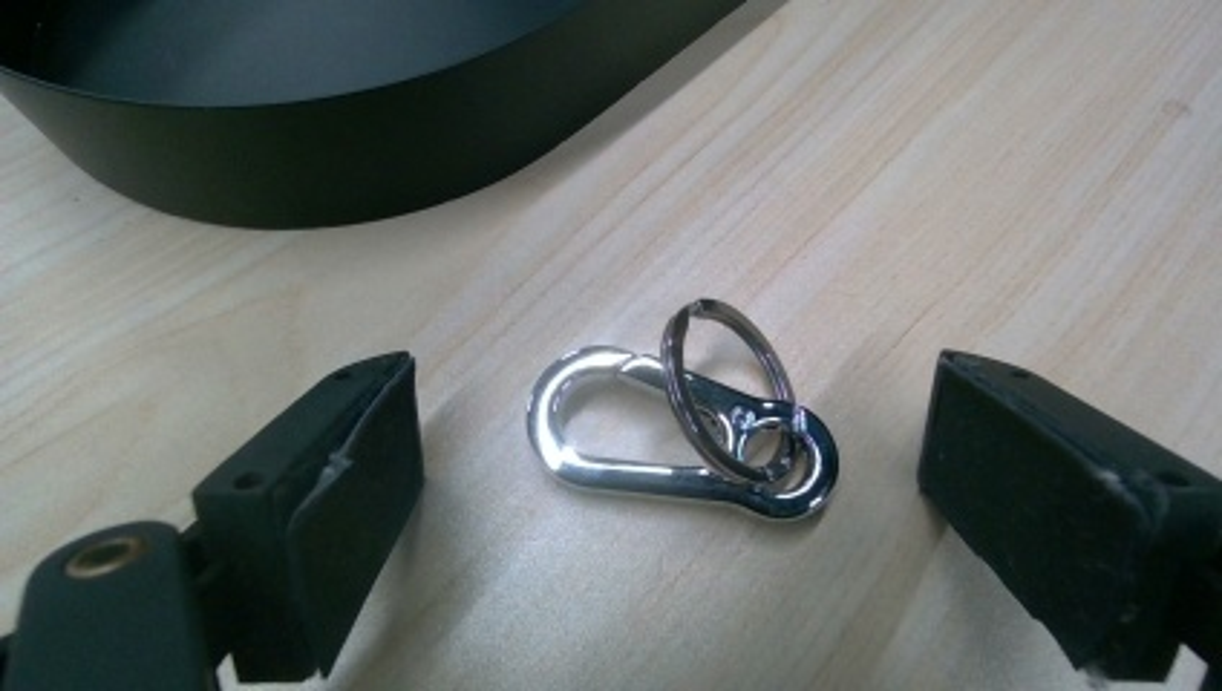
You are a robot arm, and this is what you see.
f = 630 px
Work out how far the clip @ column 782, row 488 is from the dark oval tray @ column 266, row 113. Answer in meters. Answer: 0.102 meters.
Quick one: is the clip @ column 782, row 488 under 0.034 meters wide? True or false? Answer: False.
